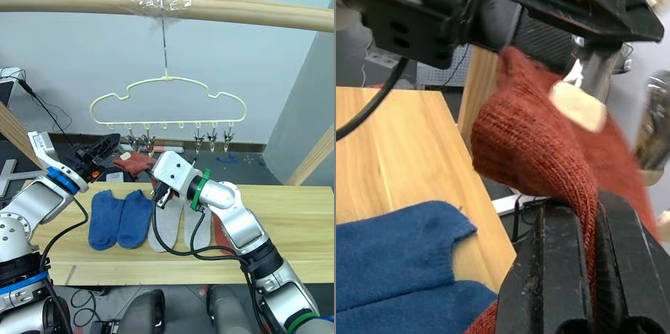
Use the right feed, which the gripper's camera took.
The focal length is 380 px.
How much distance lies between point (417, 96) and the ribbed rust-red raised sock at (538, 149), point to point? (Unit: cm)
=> around 47 centimetres
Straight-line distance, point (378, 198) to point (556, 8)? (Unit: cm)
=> around 29 centimetres
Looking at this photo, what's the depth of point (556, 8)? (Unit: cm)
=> around 13 centimetres
